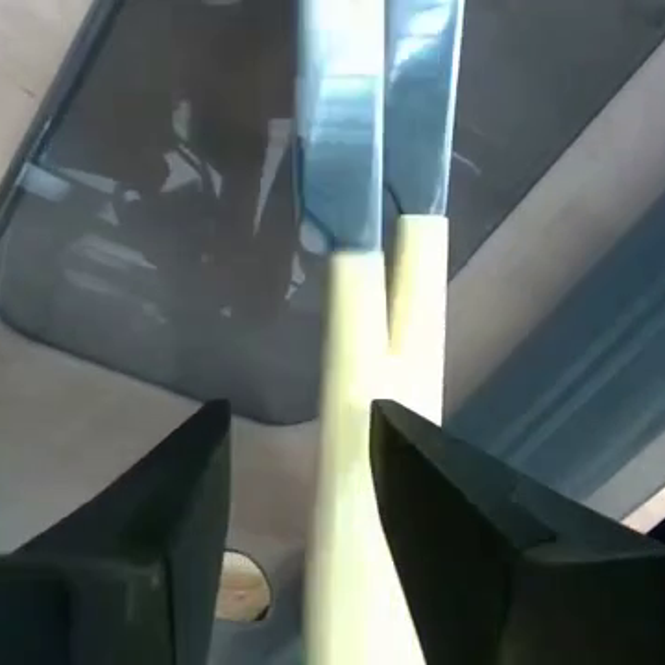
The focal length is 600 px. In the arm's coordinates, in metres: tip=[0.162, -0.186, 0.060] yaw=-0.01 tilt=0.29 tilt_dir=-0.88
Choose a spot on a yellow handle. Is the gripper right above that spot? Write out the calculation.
Yellow handle: pixel (351, 425)
Spot straight below the gripper: (246, 255)
Offset right in the picture: about 0.011 m
Offset up in the picture: about -0.009 m
Picture right, in the arm's axes = (cos(yaw), sin(yaw)) = (cos(-0.01), sin(-0.01)) = (1.000, -0.010)
Picture up, in the arm's axes = (-sin(yaw), cos(yaw)) = (0.010, 1.000)
Move = offset right * picture right + offset up * picture up = 0.011 * (1.000, -0.010) + (-0.009) * (0.010, 1.000) = (0.011, -0.009) m
Goal = tip + move = (0.162, -0.186) + (0.011, -0.009) = (0.173, -0.195) m
Distance to move = sqrt(0.011^2 + (-0.009)^2) = 0.014 m
Lined up (within 0.02 m)? 0.014 < 0.02, so yes
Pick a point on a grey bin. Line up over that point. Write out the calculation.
Grey bin: pixel (132, 204)
Spot straight below the gripper: (246, 255)
Offset right in the picture: about -0.030 m
Offset up in the picture: about 0.019 m
Picture right, in the arm's axes = (cos(yaw), sin(yaw)) = (cos(-0.01), sin(-0.01)) = (1.000, -0.010)
Picture up, in the arm's axes = (-sin(yaw), cos(yaw)) = (0.010, 1.000)
Move = offset right * picture right + offset up * picture up = -0.030 * (1.000, -0.010) + 0.019 * (0.010, 1.000) = (-0.030, 0.019) m
Goal = tip + move = (0.162, -0.186) + (-0.030, 0.019) = (0.132, -0.167) m
Distance to move = sqrt((-0.030)^2 + 0.019^2) = 0.036 m
Already lined up (within 0.02 m)? 0.036 >= 0.02, so no
